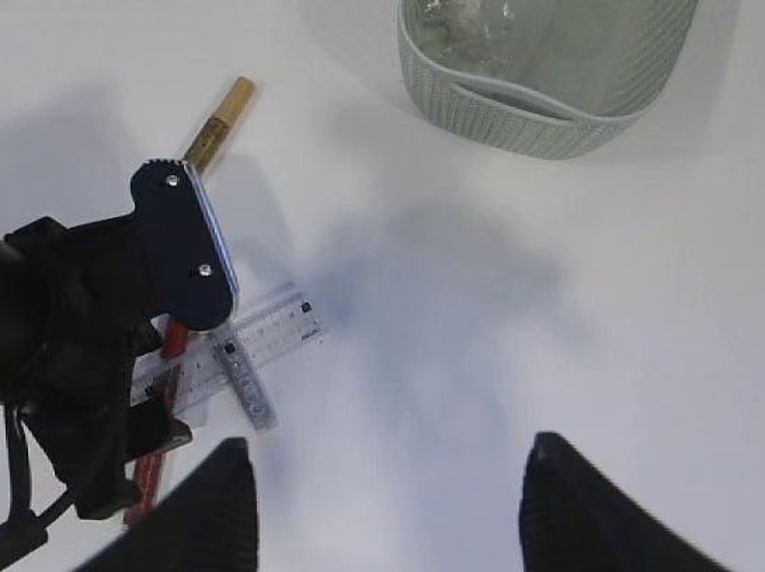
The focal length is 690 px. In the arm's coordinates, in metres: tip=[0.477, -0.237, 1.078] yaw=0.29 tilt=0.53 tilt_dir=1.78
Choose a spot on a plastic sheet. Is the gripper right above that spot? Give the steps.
Plastic sheet: pixel (468, 21)
Going straight down, the gripper lands at: (355, 401)
Error right in the image ≈ 0.070 m
Error up in the image ≈ 0.232 m
Image right, in the arm's axes = (cos(yaw), sin(yaw)) = (cos(0.29), sin(0.29)) = (0.958, 0.286)
Image up, in the arm's axes = (-sin(yaw), cos(yaw)) = (-0.286, 0.958)
Move = error right × image right + error up × image up = 0.070 × (0.958, 0.286) + 0.232 × (-0.286, 0.958) = (0.001, 0.242) m
New position = tip + move = (0.477, -0.237) + (0.001, 0.242) = (0.478, 0.005) m
Length of the move = √(0.001² + 0.242²) = 0.242 m
Lined up (within 0.02 m)? 0.242 ≥ 0.02, so no
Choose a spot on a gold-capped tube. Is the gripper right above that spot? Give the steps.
Gold-capped tube: pixel (219, 118)
Going straight down, the gripper lands at: (355, 401)
Error right in the image ≈ -0.082 m
Error up in the image ≈ 0.176 m
Image right, in the arm's axes = (cos(yaw), sin(yaw)) = (cos(0.29), sin(0.29)) = (0.958, 0.286)
Image up, in the arm's axes = (-sin(yaw), cos(yaw)) = (-0.286, 0.958)
Move = error right × image right + error up × image up = -0.082 × (0.958, 0.286) + 0.176 × (-0.286, 0.958) = (-0.129, 0.145) m
New position = tip + move = (0.477, -0.237) + (-0.129, 0.145) = (0.348, -0.092) m
Length of the move = √((-0.129)² + 0.145²) = 0.194 m
Lined up (within 0.02 m)? 0.194 ≥ 0.02, so no
